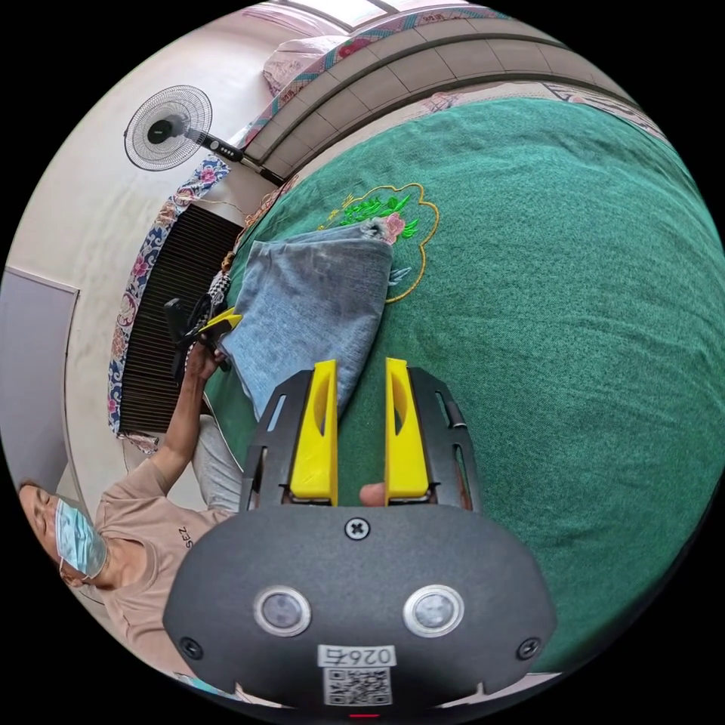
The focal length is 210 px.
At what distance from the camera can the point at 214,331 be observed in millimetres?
397

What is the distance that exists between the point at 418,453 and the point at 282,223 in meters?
0.700

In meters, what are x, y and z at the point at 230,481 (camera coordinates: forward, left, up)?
(0.473, 0.373, -0.314)

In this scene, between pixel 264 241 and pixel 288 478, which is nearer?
pixel 288 478

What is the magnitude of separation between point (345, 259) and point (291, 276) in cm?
12.8

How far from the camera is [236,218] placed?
988 millimetres

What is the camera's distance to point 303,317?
276mm

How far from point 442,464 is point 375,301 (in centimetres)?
16.5

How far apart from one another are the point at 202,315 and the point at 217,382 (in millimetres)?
341

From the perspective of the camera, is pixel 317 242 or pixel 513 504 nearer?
pixel 513 504

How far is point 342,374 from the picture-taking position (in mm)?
214

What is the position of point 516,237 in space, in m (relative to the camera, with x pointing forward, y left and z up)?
(0.131, -0.128, 0.110)

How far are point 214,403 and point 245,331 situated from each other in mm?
343

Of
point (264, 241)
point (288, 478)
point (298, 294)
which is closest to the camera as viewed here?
point (288, 478)

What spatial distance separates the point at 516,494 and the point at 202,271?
1.480 m

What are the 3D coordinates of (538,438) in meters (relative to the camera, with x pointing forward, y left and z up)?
(0.106, -0.114, -0.045)

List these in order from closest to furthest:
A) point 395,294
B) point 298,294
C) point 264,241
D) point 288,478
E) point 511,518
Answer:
1. point 288,478
2. point 511,518
3. point 395,294
4. point 298,294
5. point 264,241

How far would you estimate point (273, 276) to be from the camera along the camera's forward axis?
0.336 meters

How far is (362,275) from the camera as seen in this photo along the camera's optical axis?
0.198 m

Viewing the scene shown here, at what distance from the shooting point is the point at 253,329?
357 mm

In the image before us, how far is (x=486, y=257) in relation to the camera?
5.83 inches

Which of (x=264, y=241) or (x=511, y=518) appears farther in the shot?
(x=264, y=241)

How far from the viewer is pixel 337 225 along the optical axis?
31.0 centimetres
